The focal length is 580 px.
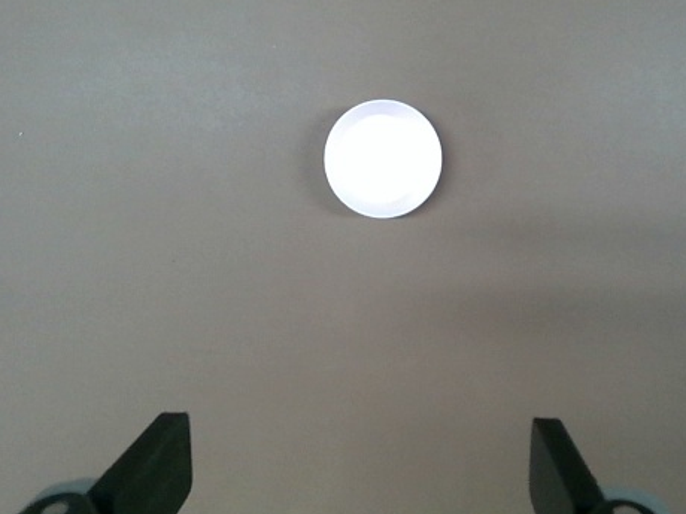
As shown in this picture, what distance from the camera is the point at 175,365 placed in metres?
0.684

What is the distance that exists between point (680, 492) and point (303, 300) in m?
0.511

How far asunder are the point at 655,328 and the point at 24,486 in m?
0.759

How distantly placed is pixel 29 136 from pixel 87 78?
0.090 m

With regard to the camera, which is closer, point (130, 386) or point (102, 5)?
point (102, 5)

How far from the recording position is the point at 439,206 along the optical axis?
2.073 feet

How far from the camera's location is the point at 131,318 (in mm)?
676

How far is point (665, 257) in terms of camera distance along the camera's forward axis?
624 mm

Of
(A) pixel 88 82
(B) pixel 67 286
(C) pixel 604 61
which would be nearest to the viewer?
(C) pixel 604 61

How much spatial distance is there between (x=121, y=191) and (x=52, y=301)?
0.149m

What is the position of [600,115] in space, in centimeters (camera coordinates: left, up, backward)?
(-28.1, 15.5, -60.1)

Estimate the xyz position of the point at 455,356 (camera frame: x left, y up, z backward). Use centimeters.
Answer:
(-13.0, -11.5, -66.1)

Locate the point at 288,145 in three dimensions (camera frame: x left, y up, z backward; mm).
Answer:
(58, 122, -630)

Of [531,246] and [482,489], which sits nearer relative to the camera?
[531,246]

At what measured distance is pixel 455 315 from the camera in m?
0.653

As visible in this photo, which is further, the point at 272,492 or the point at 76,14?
the point at 272,492

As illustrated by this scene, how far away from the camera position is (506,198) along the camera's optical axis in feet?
2.051

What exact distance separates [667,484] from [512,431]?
20.5cm

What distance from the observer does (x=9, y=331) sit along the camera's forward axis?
688 mm

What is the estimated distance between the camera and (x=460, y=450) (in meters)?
0.682

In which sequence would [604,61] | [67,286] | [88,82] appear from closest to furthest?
1. [604,61]
2. [88,82]
3. [67,286]

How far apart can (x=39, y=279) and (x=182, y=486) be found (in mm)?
600

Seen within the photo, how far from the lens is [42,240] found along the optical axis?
666 mm
